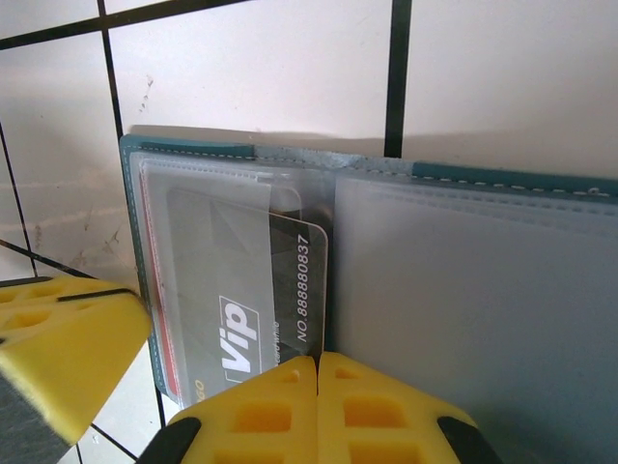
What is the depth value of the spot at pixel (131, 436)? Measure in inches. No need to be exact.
8in

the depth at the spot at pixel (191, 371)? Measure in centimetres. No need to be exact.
13cm

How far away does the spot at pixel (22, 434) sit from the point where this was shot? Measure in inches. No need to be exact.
4in

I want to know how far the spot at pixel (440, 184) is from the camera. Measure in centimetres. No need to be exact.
7cm

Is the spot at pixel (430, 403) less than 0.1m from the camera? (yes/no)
yes

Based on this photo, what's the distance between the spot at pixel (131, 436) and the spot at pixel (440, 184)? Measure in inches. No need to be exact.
8in

